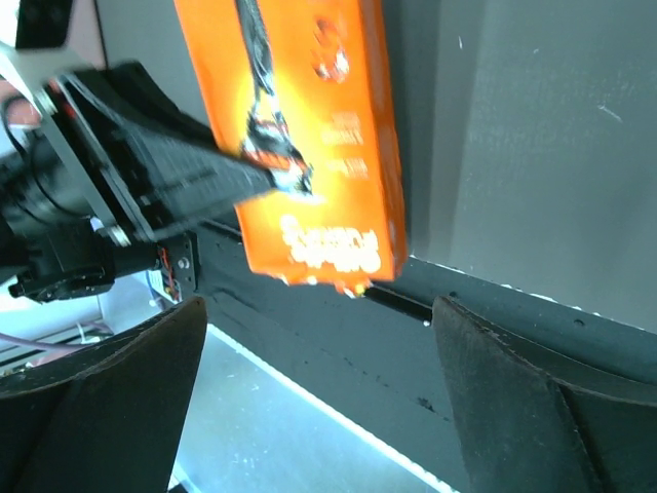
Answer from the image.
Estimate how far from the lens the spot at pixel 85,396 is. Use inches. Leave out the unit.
2.9
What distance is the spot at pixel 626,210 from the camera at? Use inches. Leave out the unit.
6.8
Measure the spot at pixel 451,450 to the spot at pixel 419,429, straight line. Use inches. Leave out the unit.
1.0
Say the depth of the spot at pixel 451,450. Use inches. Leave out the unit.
10.5
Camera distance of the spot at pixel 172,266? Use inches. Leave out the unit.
19.0
